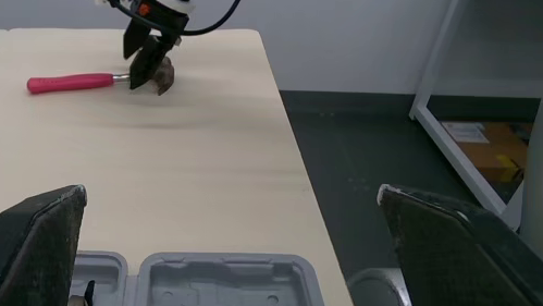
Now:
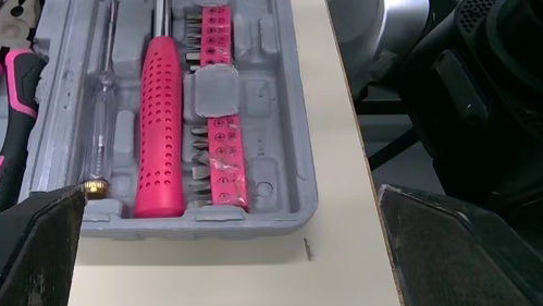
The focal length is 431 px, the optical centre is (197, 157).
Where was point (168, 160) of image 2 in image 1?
out of view
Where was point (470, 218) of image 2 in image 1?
on the gripper
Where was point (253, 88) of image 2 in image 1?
out of view
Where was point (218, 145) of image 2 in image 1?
out of view
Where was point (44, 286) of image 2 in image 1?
on the gripper
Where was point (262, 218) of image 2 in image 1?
out of view
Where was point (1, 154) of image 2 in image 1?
out of view
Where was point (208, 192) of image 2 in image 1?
out of view
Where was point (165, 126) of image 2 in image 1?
out of view
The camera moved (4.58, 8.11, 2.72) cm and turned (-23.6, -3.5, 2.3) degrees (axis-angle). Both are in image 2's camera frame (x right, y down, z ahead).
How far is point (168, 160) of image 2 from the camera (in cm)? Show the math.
Same point in image 1: out of view, so can't triangulate
Depth ≈ 19.3 cm
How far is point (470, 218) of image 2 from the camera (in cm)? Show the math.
Same point in image 1: it moves with the camera, so can't triangulate
Depth ≈ 7.3 cm
